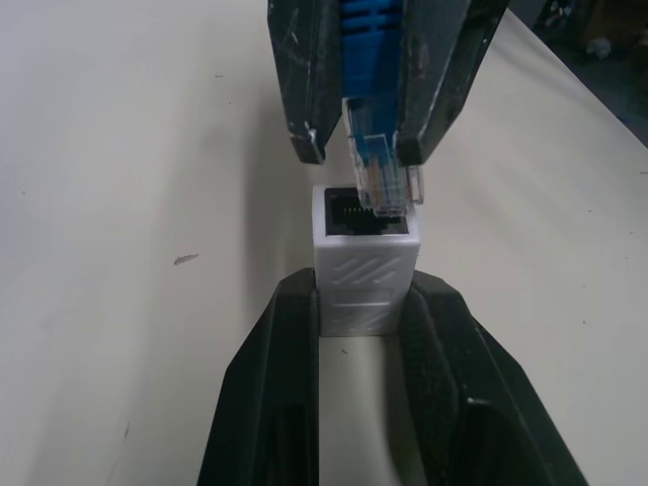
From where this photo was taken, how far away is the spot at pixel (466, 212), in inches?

5.1 inches

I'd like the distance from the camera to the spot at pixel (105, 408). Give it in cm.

9.0 centimeters

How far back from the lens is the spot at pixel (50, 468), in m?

0.083 meters

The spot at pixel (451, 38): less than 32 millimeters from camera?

Nope

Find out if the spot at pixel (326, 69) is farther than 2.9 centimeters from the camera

Yep

